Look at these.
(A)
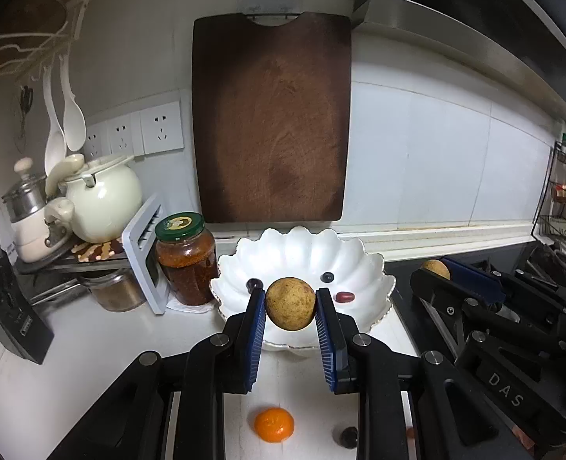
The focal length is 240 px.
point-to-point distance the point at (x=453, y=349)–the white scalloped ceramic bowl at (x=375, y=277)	18.5 cm
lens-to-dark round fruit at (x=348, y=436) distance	18.1 cm
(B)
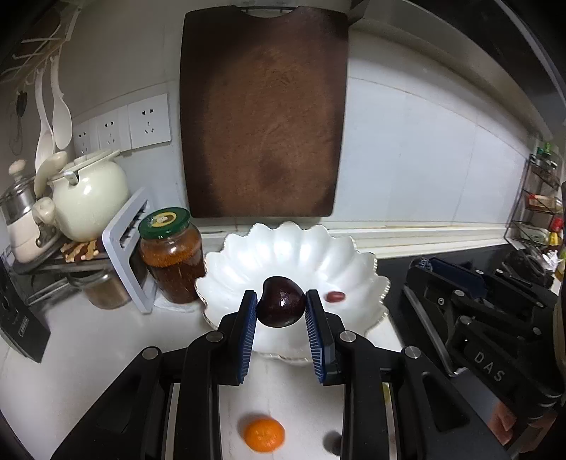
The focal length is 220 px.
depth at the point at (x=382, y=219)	46.0 cm
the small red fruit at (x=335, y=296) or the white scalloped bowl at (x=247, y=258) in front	the small red fruit
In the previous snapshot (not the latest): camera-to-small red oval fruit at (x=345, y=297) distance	37.7 cm
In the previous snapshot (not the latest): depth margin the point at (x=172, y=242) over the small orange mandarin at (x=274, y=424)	13.3 cm
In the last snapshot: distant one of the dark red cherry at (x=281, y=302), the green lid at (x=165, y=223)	the green lid
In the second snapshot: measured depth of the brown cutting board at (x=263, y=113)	29.4 cm
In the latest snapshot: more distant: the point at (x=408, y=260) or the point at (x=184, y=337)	the point at (x=408, y=260)
